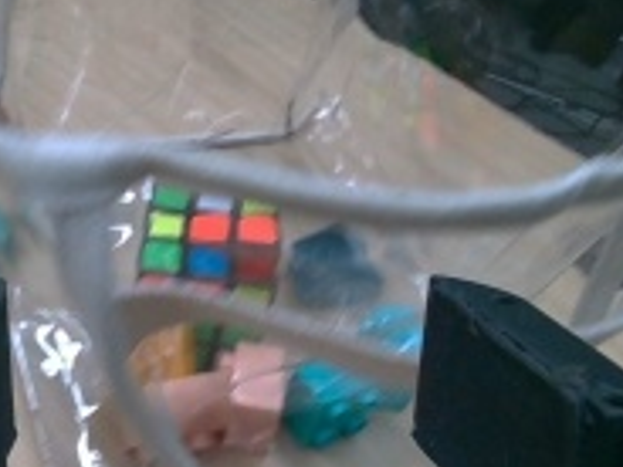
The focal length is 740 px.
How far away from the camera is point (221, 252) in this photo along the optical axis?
294mm

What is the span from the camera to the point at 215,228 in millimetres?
303

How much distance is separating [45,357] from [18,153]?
0.683 ft

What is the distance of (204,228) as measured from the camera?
0.988 feet

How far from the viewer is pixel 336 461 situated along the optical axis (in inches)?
12.00

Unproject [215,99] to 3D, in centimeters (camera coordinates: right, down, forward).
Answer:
(-6.4, -8.7, 48.2)

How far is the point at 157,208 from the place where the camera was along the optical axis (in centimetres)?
30.3

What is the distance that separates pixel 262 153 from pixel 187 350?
0.653 ft

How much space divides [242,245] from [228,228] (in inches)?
0.40

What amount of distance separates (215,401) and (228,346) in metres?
0.024

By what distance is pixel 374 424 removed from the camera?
12.77 inches

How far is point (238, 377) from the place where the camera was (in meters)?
0.280

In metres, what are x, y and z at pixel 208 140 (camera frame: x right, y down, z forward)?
(-0.064, -0.057, 0.449)

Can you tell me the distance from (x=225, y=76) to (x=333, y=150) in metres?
0.097

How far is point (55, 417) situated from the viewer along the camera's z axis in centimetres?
27.9

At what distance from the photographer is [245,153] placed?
446mm

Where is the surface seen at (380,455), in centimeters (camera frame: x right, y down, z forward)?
(2.8, 9.2, 31.4)
